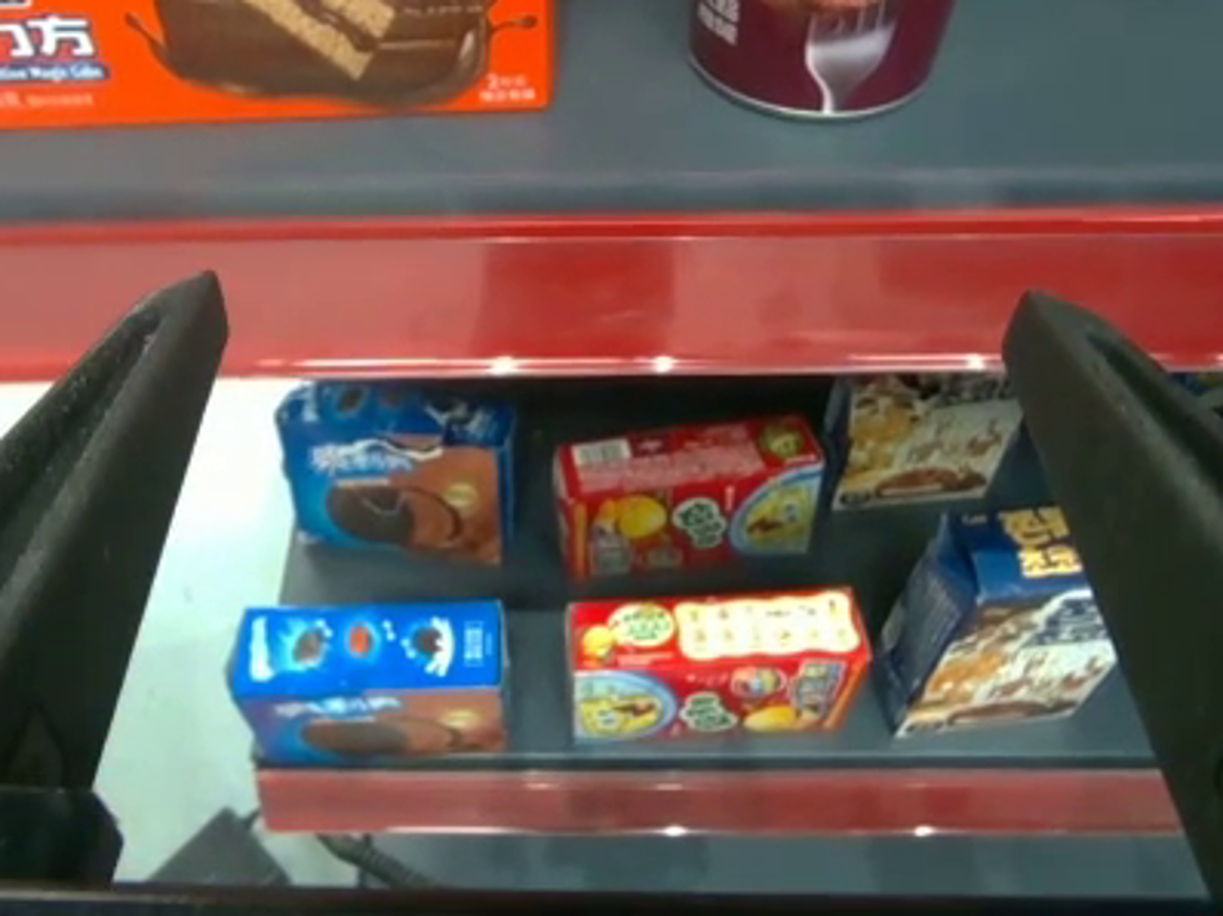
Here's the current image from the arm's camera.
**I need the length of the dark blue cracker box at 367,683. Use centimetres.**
Roughly 13.2cm.

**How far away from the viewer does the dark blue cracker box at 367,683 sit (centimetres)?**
Roughly 47.9cm.

